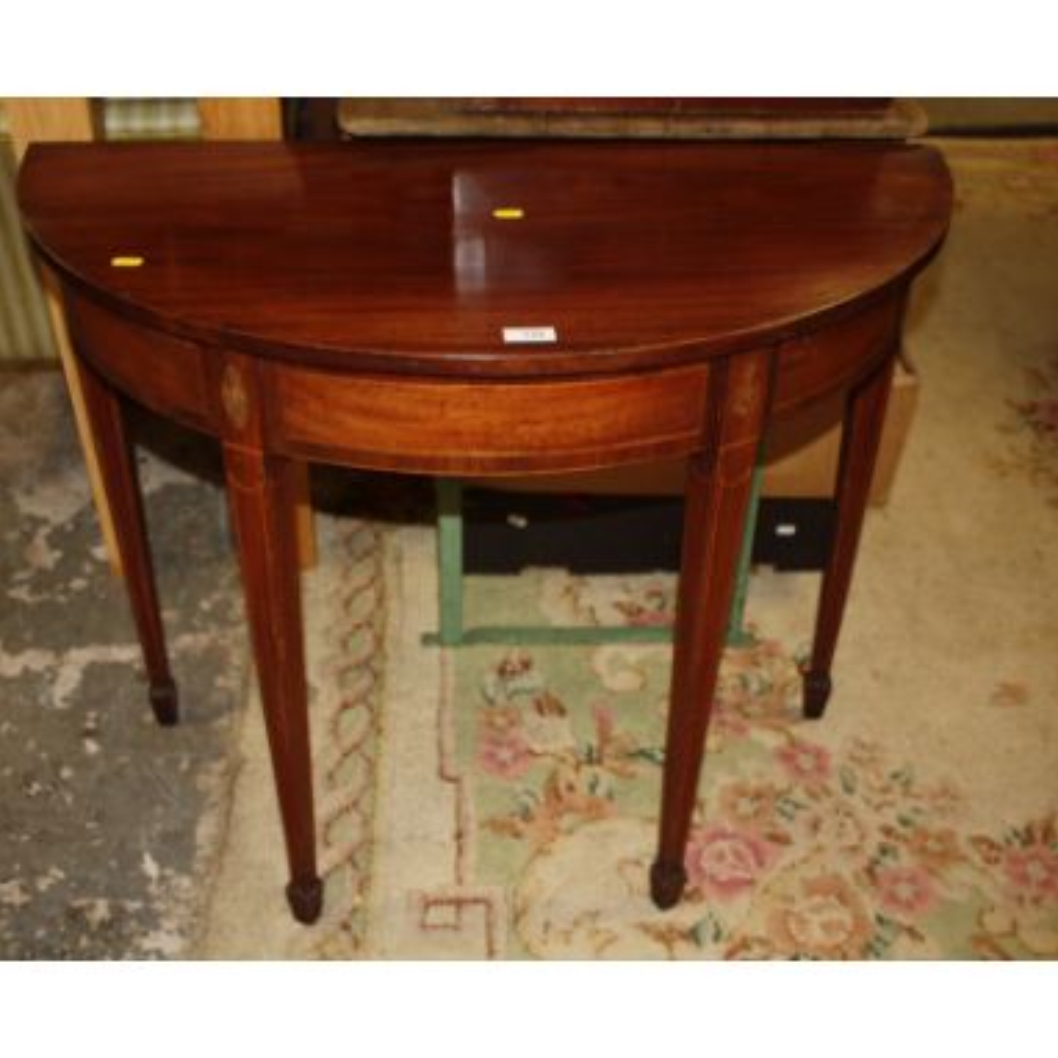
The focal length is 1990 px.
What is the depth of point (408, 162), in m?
2.397
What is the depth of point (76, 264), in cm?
212.6
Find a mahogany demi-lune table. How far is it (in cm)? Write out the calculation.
Position in the image: (486, 350)
Opposite edges: (78, 358), (893, 350)
Span in the image = sqrt((893 - 78)**2 + (358 - 350)**2) = 815 px
Physical span ~ 87.8 cm
Distance from the camera = focal length * physical span / span in the image = 1990 * 87.8 / 815 = 214.4 cm
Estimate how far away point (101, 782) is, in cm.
278.6
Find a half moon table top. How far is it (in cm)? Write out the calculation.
Position in the image: (486, 250)
Opposite edges: (37, 242), (934, 242)
Span in the image = 934 - 37 = 897 px
Physical span ~ 98.9 cm
Distance from the camera = focal length * physical span / span in the image = 1990 * 98.9 / 897 = 219.4 cm
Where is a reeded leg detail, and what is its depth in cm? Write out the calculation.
Position in the image: (704, 594)
Opposite edges: (660, 904), (743, 355)
Span in the image = sqrt((743 - 660)**2 + (904 - 355)**2) = 555 px
Physical span ~ 61.7 cm
Distance from the camera = focal length * physical span / span in the image = 1990 * 61.7 / 555 = 221.2 cm
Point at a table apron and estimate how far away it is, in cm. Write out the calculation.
Position in the image: (458, 408)
Opposite edges: (92, 366), (882, 358)
Span in the image = sqrt((882 - 92)**2 + (366 - 358)**2) = 790 px
Physical span ~ 82.2 cm
Distance from the camera = focal length * physical span / span in the image = 1990 * 82.2 / 790 = 207.1 cm
